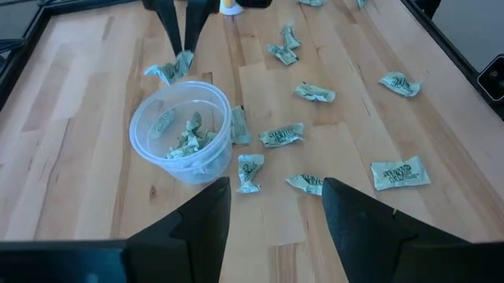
Prompt: If the green-and-white packet at [250, 162] were pushed sideways until it fit snugly against the small packet at [394, 174], which way would it travel in the photo, right or left?
[A] right
[B] left
Response: [A]

Prompt: After a quarter turn clockwise of the image, which of the translucent white cup at [190, 97] or the small packet at [394, 174] lies closer to the right edge?
[A] the translucent white cup
[B] the small packet
Response: [A]

Prompt: Suppose the translucent white cup at [190, 97] slid a tiny bit right within the picture. Would its on-screen distance from the green packet at [277, 137] grow?
[A] no
[B] yes
Response: [A]

Prompt: To hide the small packet at [394, 174], which half of the photo should you cover, the right or left?
[A] right
[B] left
Response: [A]

Prompt: Suppose you tipped the photo onto its side so its top edge faced right. Which of the small packet at [394, 174] or the translucent white cup at [190, 97] would sit nearer the left edge?
[A] the small packet
[B] the translucent white cup
Response: [A]

